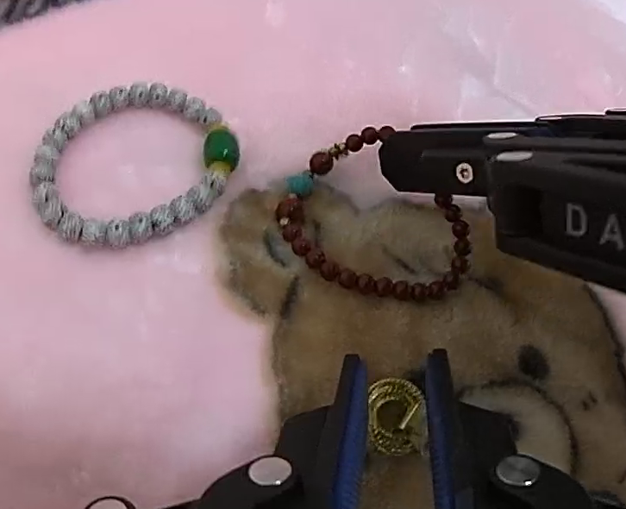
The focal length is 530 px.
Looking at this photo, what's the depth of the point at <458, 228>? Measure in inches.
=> I'd estimate 6.9in.
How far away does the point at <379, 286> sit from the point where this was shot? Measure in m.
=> Maybe 0.153m.
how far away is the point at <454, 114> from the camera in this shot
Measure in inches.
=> Maybe 8.3in.
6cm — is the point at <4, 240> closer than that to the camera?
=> No
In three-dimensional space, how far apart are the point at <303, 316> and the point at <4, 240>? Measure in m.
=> I get 0.089m.
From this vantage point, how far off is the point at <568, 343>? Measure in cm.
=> It's about 15.4cm away.
